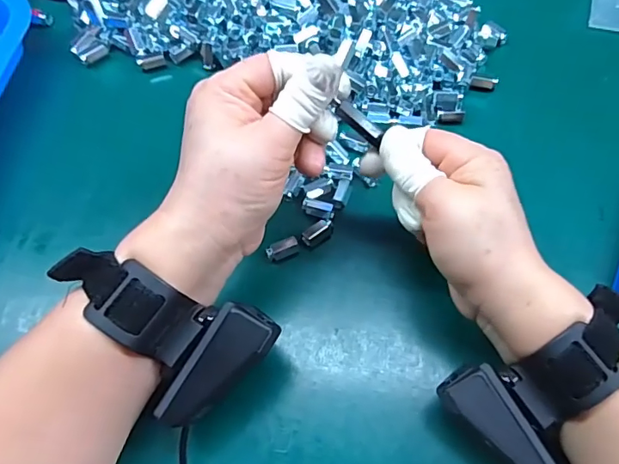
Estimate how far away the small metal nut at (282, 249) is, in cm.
32.8
